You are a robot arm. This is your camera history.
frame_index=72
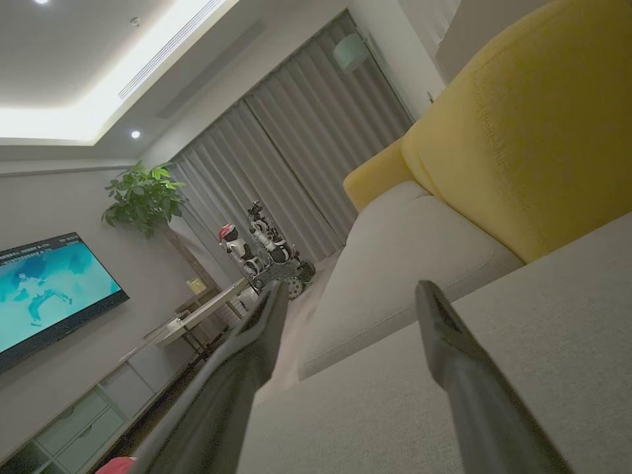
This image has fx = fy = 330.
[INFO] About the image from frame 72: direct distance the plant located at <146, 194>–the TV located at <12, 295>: 1.5 metres.
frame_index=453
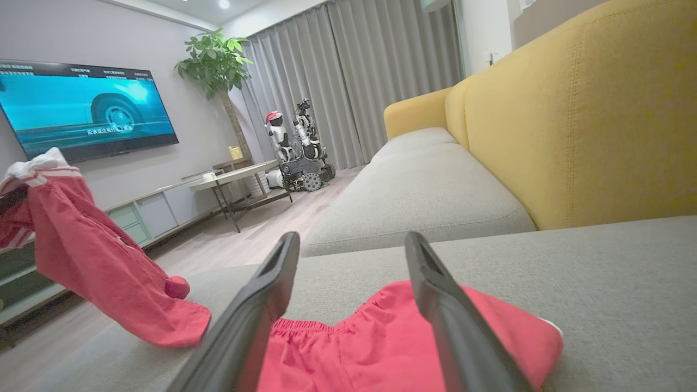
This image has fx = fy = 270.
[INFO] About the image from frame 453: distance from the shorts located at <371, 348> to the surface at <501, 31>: 2.0 metres.
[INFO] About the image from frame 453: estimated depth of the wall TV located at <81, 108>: 1.9 metres.
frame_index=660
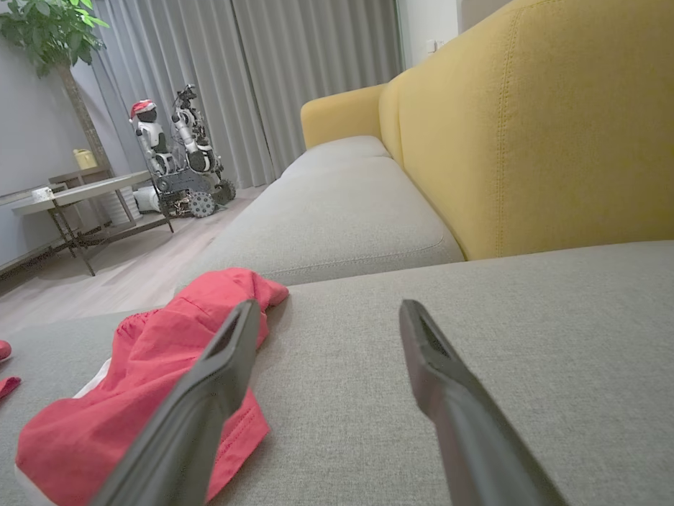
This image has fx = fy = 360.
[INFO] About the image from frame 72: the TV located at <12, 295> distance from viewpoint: 2.2 metres.
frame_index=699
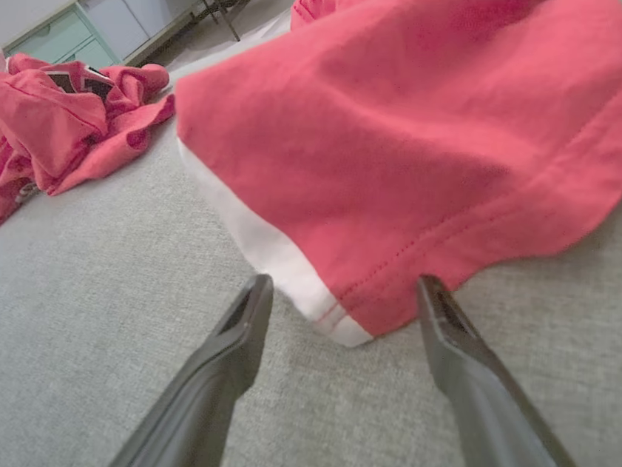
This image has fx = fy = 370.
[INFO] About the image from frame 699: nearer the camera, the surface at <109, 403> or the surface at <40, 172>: The surface at <109, 403>.
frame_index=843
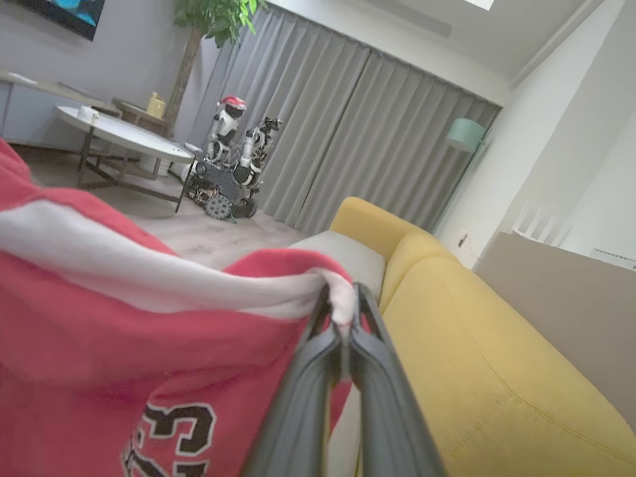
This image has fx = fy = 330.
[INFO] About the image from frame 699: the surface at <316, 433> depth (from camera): 0.1 metres.
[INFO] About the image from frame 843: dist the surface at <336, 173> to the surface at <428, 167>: 1.0 metres.
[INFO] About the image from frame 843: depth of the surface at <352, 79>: 3.5 metres.
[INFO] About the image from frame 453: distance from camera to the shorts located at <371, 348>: 0.2 metres.
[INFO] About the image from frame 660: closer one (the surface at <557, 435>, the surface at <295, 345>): The surface at <557, 435>.
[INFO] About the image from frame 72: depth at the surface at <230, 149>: 4.0 metres.
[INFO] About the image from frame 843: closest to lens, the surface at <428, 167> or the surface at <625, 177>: The surface at <625, 177>.
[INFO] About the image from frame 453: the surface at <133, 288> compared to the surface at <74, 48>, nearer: The surface at <133, 288>.
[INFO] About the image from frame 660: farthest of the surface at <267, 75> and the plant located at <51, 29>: The surface at <267, 75>.
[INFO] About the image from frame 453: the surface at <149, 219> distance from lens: 2.1 metres.
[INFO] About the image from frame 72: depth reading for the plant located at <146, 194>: 3.5 metres.
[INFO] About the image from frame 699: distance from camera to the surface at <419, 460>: 0.1 metres.
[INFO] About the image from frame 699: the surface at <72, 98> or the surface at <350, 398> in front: The surface at <350, 398>.
